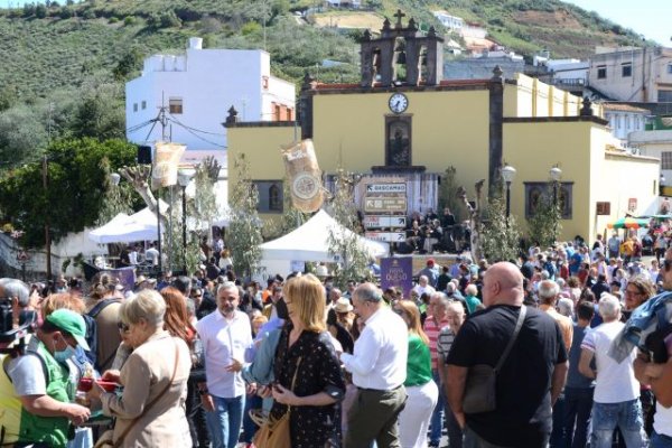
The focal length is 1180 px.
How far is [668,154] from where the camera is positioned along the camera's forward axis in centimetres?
6425

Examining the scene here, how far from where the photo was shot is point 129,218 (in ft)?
101

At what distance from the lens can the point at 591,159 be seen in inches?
1585

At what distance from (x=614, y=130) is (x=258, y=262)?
1699 inches

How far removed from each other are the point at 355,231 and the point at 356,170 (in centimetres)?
1702

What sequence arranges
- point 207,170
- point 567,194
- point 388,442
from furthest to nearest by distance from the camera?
point 567,194
point 207,170
point 388,442

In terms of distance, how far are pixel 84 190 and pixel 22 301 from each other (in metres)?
38.7

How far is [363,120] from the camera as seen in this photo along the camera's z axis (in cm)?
4250

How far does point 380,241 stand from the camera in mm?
26391

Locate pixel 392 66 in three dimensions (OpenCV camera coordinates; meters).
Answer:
(2.03, -5.64, 42.31)

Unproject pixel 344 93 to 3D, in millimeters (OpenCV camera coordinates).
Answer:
(304, -4716, 42688)

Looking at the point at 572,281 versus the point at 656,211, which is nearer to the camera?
the point at 572,281

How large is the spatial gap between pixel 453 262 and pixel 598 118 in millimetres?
10190

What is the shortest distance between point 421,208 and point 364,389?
32143 mm

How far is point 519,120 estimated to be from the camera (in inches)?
1604

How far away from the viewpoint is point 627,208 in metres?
46.2

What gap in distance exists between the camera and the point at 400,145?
139 feet

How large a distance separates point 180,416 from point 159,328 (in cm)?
52

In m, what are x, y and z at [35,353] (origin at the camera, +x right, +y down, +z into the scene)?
(-1.68, 0.72, 6.61)

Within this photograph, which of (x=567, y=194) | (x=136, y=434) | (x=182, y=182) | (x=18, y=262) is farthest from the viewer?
(x=18, y=262)

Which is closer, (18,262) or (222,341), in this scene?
(222,341)

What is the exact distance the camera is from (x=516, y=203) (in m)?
41.1

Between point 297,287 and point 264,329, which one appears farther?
point 264,329
